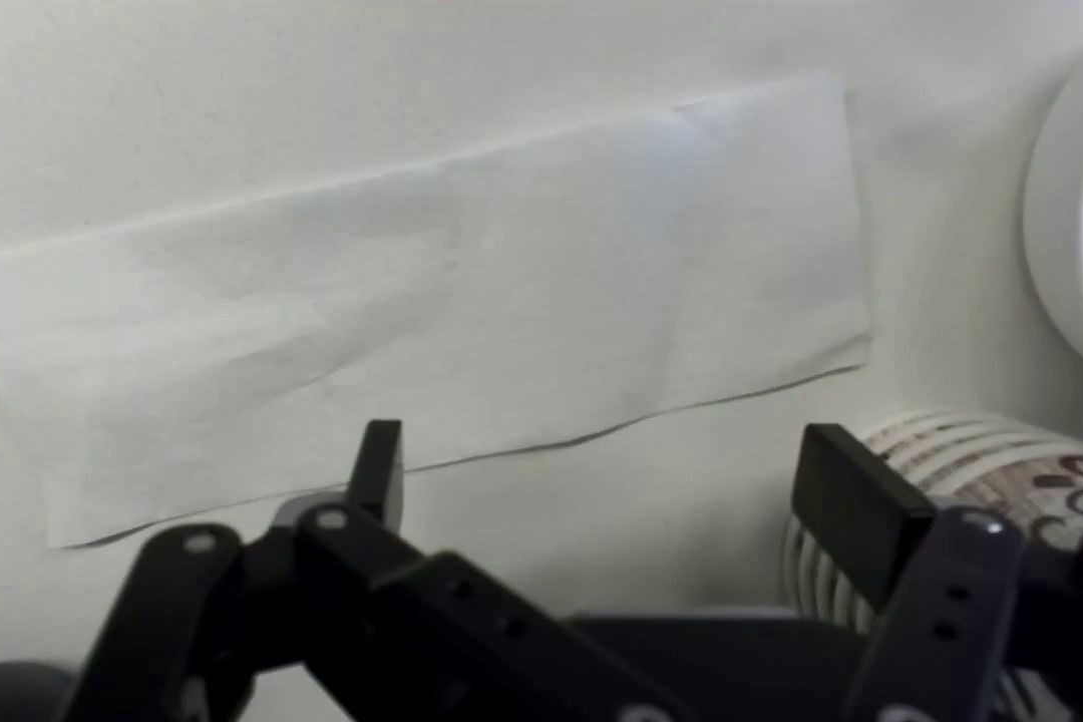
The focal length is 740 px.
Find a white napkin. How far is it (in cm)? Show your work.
Pixel: (517, 294)
Endpoints: (5, 408), (858, 219)
Span in the image = sqrt((858 - 5)**2 + (408 - 219)**2) = 874 px
Real span ~ 24.2 cm
Depth = focal length * real span / span in the image = 740 * 24.2 / 874 = 20.5 cm
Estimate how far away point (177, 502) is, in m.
0.210
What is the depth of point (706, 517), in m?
0.219
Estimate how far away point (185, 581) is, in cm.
9.9
